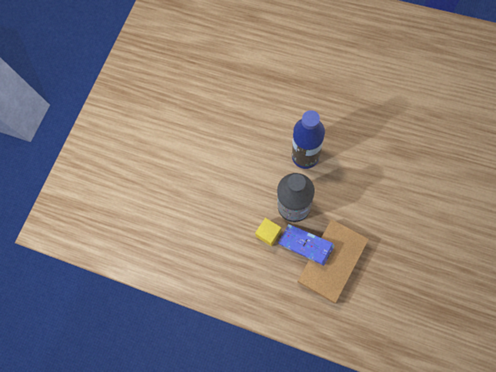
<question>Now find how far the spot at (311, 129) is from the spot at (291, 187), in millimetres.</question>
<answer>Approx. 110 millimeters.</answer>
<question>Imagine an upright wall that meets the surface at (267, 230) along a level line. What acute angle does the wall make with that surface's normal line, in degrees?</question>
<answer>Approx. 0 deg.</answer>
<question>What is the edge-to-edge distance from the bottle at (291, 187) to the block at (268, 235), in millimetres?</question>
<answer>Approx. 24 millimeters.</answer>
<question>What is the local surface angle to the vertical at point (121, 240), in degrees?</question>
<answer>Approx. 90 deg.</answer>
